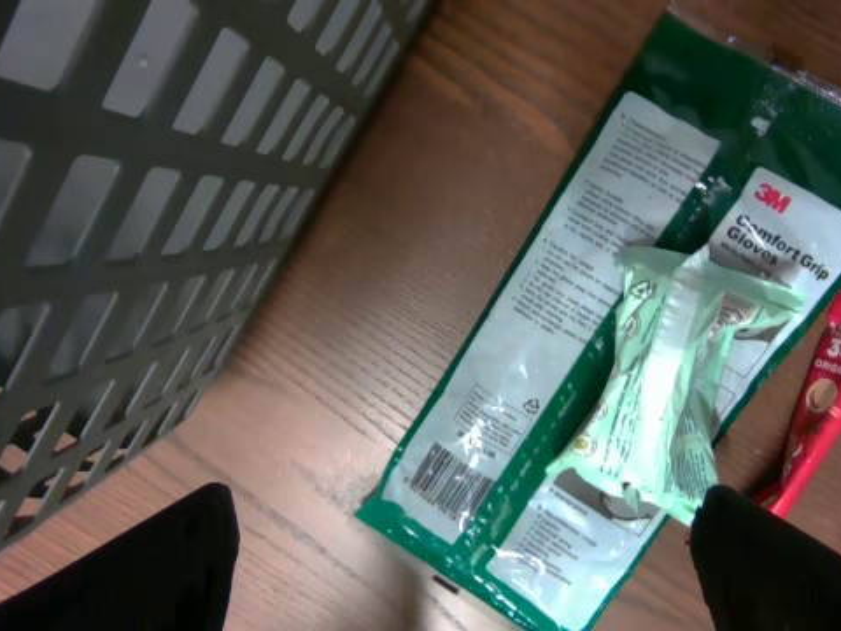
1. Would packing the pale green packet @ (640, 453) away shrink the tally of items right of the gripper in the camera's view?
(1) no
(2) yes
2
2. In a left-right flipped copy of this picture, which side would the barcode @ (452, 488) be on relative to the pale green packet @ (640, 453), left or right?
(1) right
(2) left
1
